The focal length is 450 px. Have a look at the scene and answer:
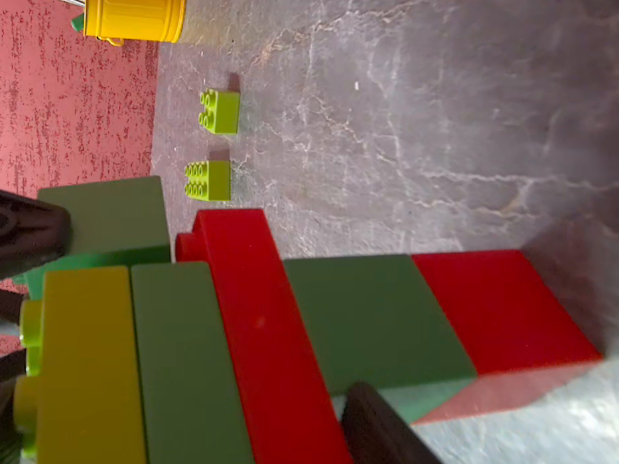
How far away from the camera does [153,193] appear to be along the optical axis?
0.415 ft

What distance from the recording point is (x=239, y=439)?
0.090 metres

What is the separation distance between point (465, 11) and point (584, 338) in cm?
9.8

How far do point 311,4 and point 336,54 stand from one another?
0.131 feet

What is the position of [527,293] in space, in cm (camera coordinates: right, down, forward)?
(5.5, 1.4, 14.7)

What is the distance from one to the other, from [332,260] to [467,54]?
3.44 inches

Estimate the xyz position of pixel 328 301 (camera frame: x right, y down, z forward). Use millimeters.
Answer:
(3, 15, 120)

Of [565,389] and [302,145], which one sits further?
[302,145]

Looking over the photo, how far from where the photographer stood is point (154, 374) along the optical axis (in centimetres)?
8.9

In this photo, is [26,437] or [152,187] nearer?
[26,437]

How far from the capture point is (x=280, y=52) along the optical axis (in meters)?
0.279

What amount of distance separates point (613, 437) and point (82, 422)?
12.9cm

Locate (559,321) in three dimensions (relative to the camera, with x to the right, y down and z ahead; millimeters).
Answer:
(61, 20, 145)

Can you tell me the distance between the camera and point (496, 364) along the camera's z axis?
12.9 cm

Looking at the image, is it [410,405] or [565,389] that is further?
[565,389]

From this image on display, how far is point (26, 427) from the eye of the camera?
0.079 meters

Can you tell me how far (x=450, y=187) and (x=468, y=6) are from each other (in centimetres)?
5.7

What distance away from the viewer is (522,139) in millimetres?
154

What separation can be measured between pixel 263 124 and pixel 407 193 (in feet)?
0.471

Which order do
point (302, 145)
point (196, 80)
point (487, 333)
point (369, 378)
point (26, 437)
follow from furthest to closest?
point (196, 80) → point (302, 145) → point (487, 333) → point (369, 378) → point (26, 437)

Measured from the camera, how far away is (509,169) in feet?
0.520

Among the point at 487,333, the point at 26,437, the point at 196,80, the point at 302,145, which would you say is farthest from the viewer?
the point at 196,80

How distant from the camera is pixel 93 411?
0.081 meters
